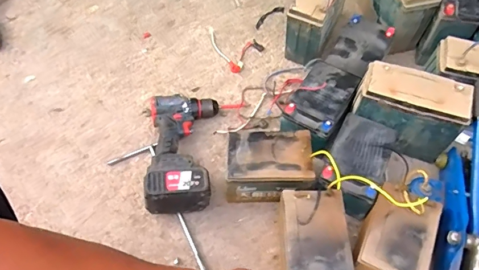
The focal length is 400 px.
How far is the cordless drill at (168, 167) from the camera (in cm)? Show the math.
Edge pixels: (182, 95), (172, 214)
Real size: about 22.6 cm
Size in the image = sqrt((182 - 172)^2 + (214 - 95)^2) = 119 px
Depth = focal length * real size / size in the image = 400 * 22.6 / 119 = 76.0 cm
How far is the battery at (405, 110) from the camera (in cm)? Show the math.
Edge pixels: (357, 90), (470, 124)
Real size: about 21.9 cm
Size in the image = sqrt((470 - 357)^2 + (124 - 90)^2) = 118 px
Depth = focal length * real size / size in the image = 400 * 21.9 / 118 = 74.2 cm
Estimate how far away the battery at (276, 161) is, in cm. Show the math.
Edge pixels: (226, 168), (314, 168)
Real size: about 16.0 cm
Size in the image = 314 - 226 = 88 px
Depth = focal length * real size / size in the image = 400 * 16.0 / 88 = 72.7 cm
